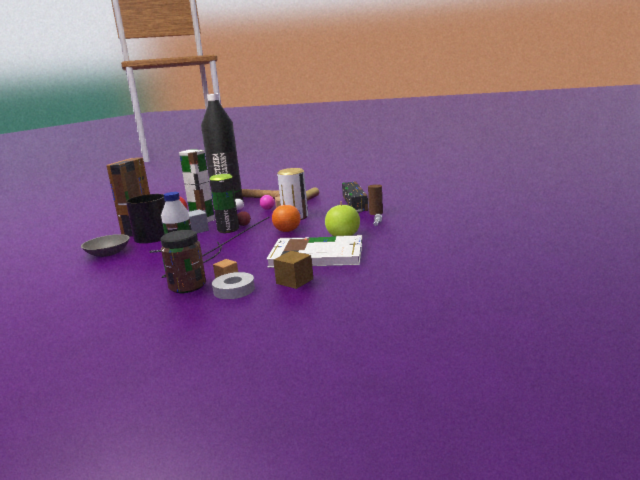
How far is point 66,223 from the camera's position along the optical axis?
142.1 centimetres

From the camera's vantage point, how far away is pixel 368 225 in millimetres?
1172

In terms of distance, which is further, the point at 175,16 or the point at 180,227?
the point at 175,16

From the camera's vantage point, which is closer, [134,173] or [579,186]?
[134,173]

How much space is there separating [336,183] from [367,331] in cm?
97.6

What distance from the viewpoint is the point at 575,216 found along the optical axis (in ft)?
3.64

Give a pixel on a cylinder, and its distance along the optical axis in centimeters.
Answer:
[375, 199], 123.5 centimeters

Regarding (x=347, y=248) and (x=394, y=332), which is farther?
(x=347, y=248)

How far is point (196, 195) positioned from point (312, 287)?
0.55 meters

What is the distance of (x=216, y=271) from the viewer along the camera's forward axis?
92.0cm

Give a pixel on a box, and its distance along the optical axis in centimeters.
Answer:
[355, 196], 127.7 centimeters

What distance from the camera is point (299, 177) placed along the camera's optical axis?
122.5 centimetres

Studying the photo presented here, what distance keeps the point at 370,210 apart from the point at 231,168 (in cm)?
42.6

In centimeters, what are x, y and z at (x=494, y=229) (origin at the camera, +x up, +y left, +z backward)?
(2.2, -37.0, -107.2)

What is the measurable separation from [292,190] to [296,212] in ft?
0.31

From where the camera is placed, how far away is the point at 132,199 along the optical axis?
1.21 metres

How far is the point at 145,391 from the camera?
610 millimetres

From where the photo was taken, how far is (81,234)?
51.16 inches

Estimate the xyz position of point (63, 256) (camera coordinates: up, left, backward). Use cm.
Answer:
(-3.7, 57.7, -113.8)
